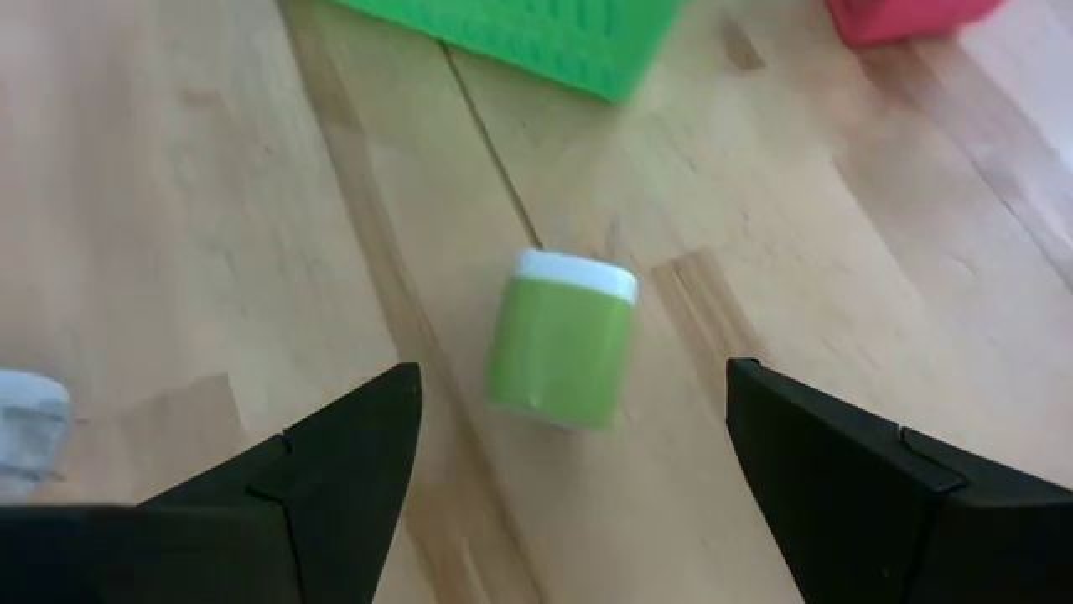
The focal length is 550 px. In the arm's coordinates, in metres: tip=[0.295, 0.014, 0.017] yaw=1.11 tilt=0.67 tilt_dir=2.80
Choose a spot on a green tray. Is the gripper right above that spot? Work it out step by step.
Green tray: at (579, 41)
Going straight down, the gripper lands at: (587, 393)
Offset right in the picture: about 0.000 m
Offset up in the picture: about 0.087 m
Picture right, in the arm's axes = (cos(yaw), sin(yaw)) = (cos(1.11), sin(1.11)) = (0.445, 0.896)
Picture up, in the arm's axes = (-sin(yaw), cos(yaw)) = (-0.896, 0.445)
Move = offset right * picture right + offset up * picture up = 0.000 * (0.445, 0.896) + 0.087 * (-0.896, 0.445) = (-0.078, 0.039) m
Target = tip + move = (0.295, 0.014) + (-0.078, 0.039) = (0.217, 0.053) m
Distance to move = sqrt((-0.078)^2 + 0.039^2) = 0.087 m
Lined up (within 0.02 m)? 0.087 >= 0.02, so no
